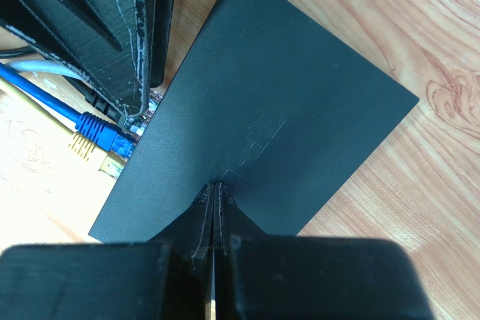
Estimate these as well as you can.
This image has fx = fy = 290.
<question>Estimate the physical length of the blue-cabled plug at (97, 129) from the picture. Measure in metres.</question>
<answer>0.033</answer>
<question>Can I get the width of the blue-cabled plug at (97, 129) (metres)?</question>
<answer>0.014</answer>
